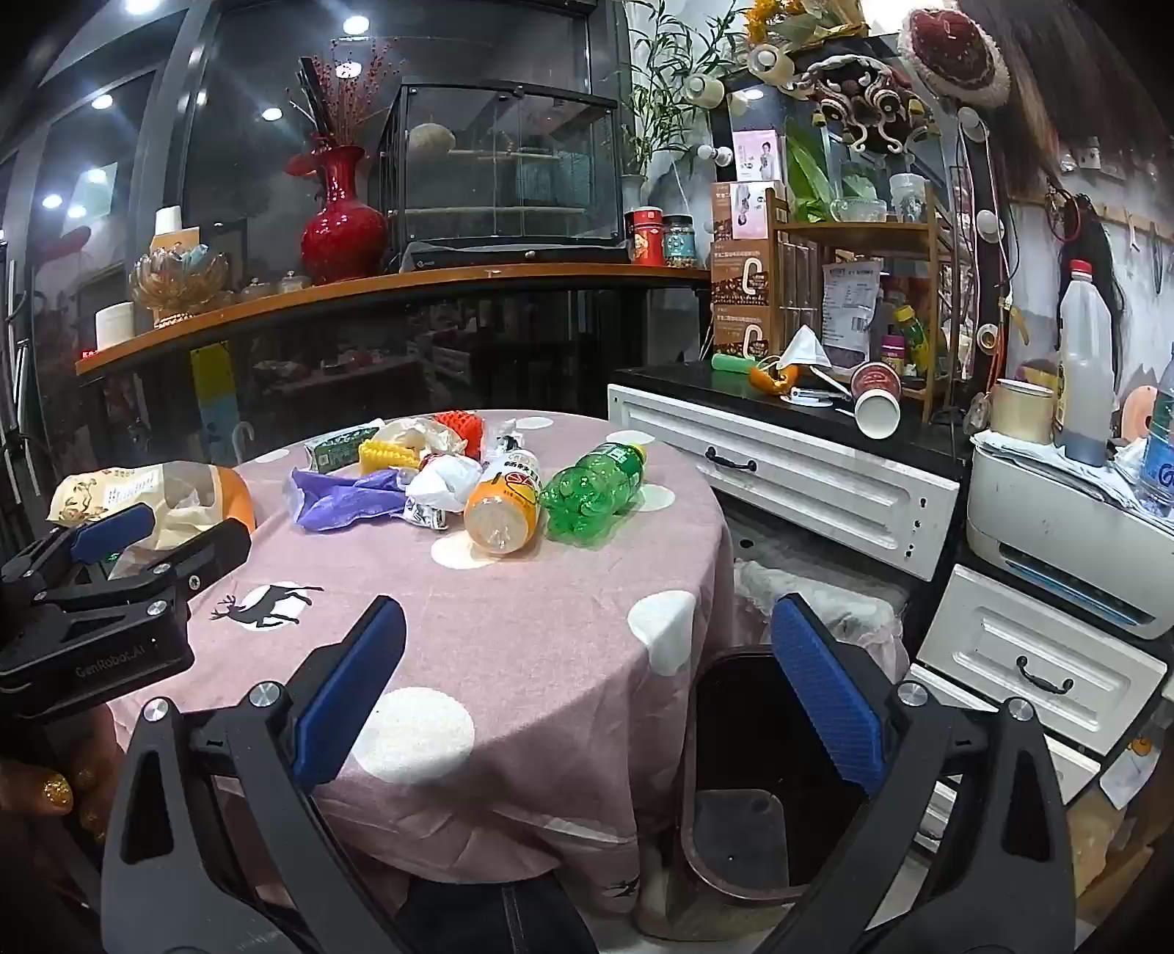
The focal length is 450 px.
**Question:** To bring the paper cup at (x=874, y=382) to the green bottle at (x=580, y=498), is the motion to the right or to the left in the image?
(1) right
(2) left
**Answer:** (2) left

**Question:** With fingers that open to 40mm, is the green bottle narrow enough for the gripper to close around it?
(1) Yes
(2) No
**Answer:** (2) No

